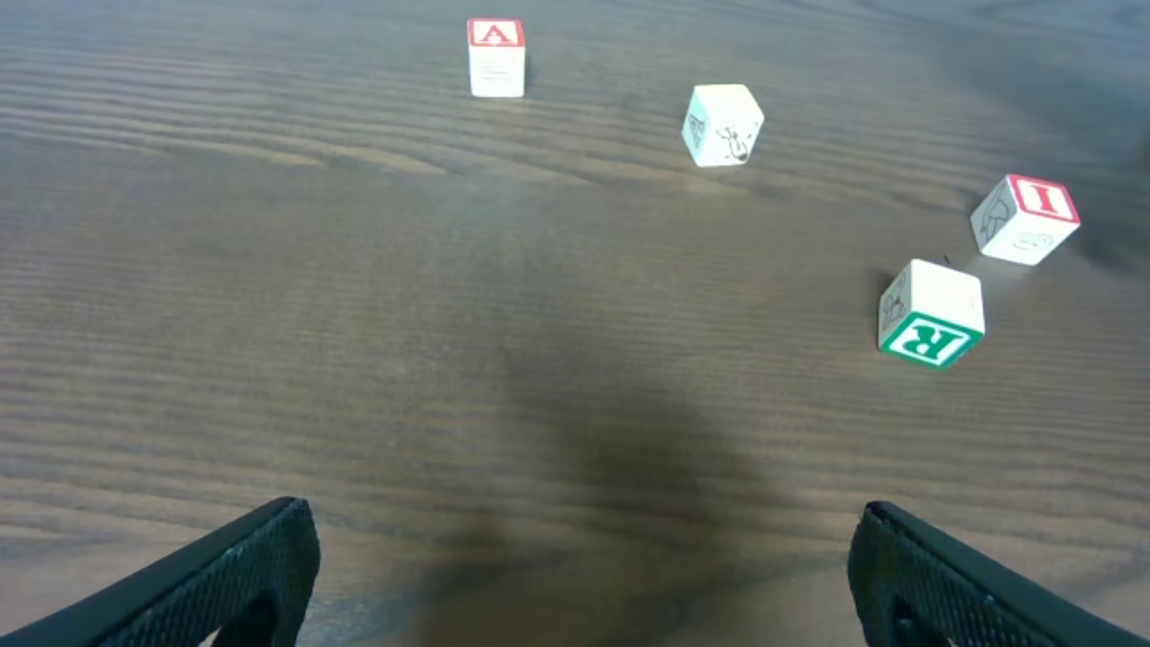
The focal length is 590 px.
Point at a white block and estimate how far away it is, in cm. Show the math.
Position in the image: (725, 115)
Edges: (723, 85), (723, 164)
Size in pixels = 164 - 85 = 79 px
Actual size ≈ 4.0 cm
Depth = focal length · actual size / size in pixels = 590 · 4.0 / 79 = 29.9 cm
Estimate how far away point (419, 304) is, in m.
0.244
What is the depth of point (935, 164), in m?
0.341
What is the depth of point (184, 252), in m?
0.248
